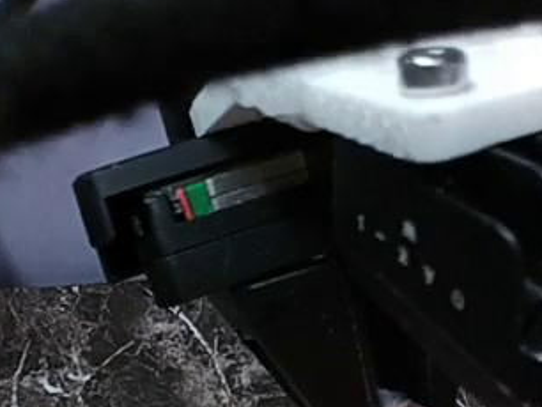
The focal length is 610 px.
Would you say the spot at pixel [263, 174] is behind the spot at pixel [55, 163], depth-wise, from the camera's view? Answer: No
Would you say the spot at pixel [387, 390] is behind the spot at pixel [512, 57], depth-wise, from the camera's view? Answer: Yes
Would you say the spot at pixel [23, 393] is behind the spot at pixel [15, 324], depth-wise, from the camera's view? Answer: No
